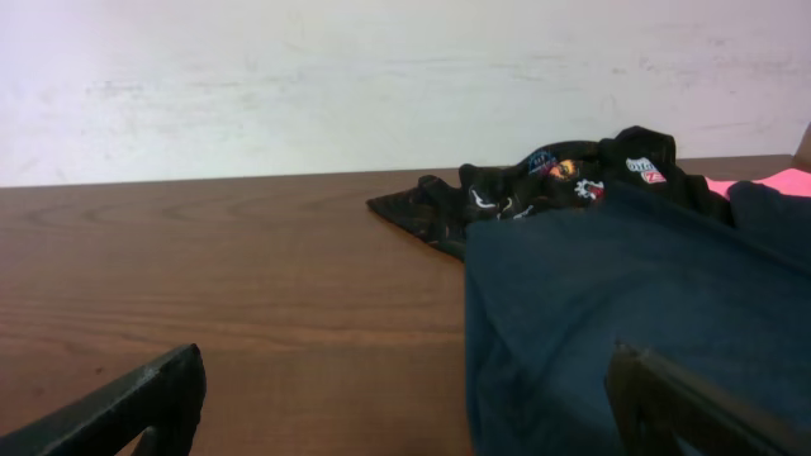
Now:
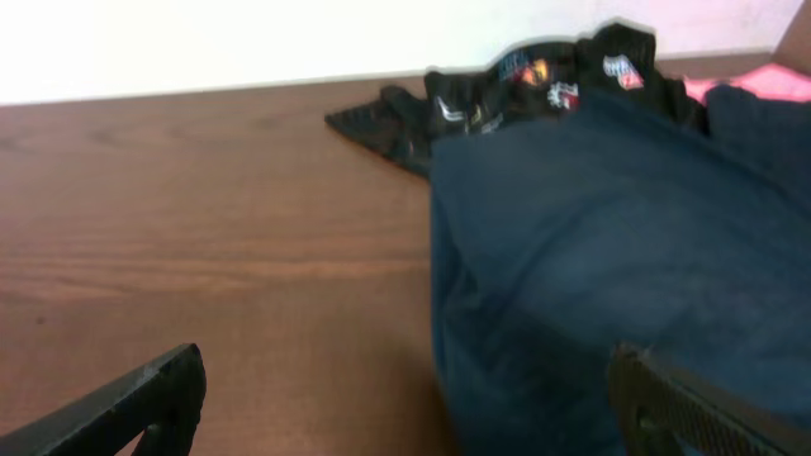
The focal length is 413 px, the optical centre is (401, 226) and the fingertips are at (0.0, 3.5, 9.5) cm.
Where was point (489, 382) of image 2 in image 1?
[525, 449]
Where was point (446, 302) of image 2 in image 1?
[481, 373]
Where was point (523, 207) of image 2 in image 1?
[554, 284]
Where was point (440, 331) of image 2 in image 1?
[475, 401]
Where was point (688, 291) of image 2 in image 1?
[726, 371]
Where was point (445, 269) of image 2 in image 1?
[479, 341]
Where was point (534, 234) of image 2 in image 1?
[565, 310]
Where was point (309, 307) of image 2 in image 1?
[348, 372]
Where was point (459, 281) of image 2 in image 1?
[493, 353]
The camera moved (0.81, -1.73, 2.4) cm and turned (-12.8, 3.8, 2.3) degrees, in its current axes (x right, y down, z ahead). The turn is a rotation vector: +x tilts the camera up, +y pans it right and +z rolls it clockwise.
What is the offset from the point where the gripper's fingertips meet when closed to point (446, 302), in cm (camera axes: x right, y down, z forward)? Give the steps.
Same point in image 1: (481, 373)
Lens distortion: small
Corrected for the turn = (481, 373) rotated by (12.8, -3.8, -2.3) degrees = (453, 272)
Shift in y = 272 - 302 = -30 px
Pixels from centre = 272 - 226 = 46 px
Depth = (focal length * move down - pixels from centre * move ahead) / shift = (413 * (-1.73) - 46 * 2.4) / (-30) = (-714.49 - 110.4) / (-30) = -824.89 / (-30) = 27.5 cm
Right of the camera = (x - centre x) * depth / focal length = (446 - 401) * 27.5 / 413 = 3.0 cm
Down from the camera = (y - centre y) * depth / focal length = (302 - 226) * 27.5 / 413 = 5.1 cm
From the fingertips = (right, down, depth) - fingertips = (3.0, 5.1, 27.5) - (0.0, 3.5, 9.5) = (3.0, 1.6, 18.0) cm
If I closed now, would that point be between the fingertips? no
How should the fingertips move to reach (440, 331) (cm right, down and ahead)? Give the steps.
Same point in image 1: (475, 401)
Lens distortion: small
Corrected for the turn = (475, 401) rotated by (12.8, -3.8, -2.3) degrees = (448, 297)
Shift in y = 297 - 331 = -34 px
Pixels from centre = 297 - 226 = 71 px
Depth = (focal length * move down - pixels from centre * move ahead) / shift = (413 * (-1.73) - 71 * 2.4) / (-34) = (-714.49 - 170.4) / (-34) = -884.89 / (-34) = 26.0 cm
Right of the camera = (x - centre x) * depth / focal length = (440 - 401) * 26.0 / 413 = 2.5 cm
Down from the camera = (y - centre y) * depth / focal length = (331 - 226) * 26.0 / 413 = 6.6 cm
From the fingertips = (right, down, depth) - fingertips = (2.5, 6.6, 26.0) - (0.0, 3.5, 9.5) = (2.5, 3.1, 16.5) cm
If I closed now, would that point be between the fingertips? no
